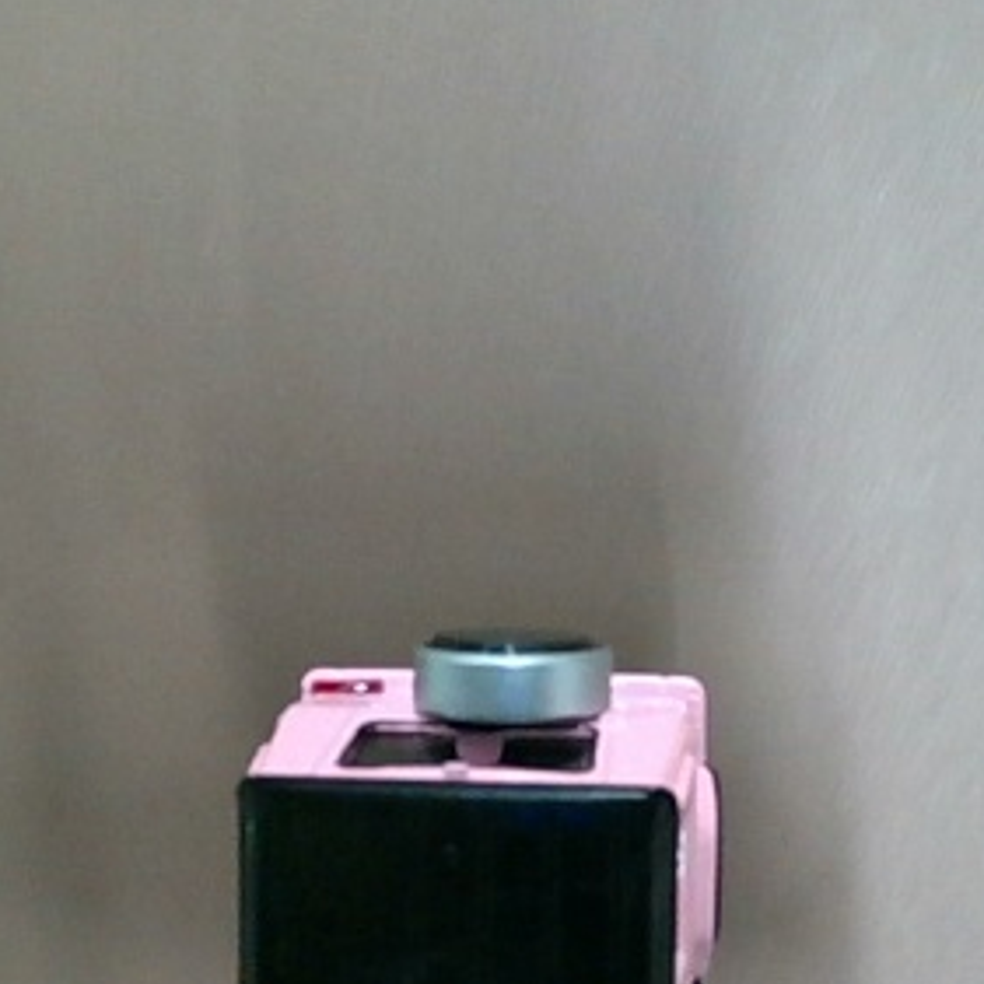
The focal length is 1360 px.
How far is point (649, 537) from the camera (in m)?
0.189
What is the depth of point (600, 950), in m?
0.119
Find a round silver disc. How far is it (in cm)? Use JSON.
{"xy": [502, 677], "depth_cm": 13.3}
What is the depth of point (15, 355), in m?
0.194
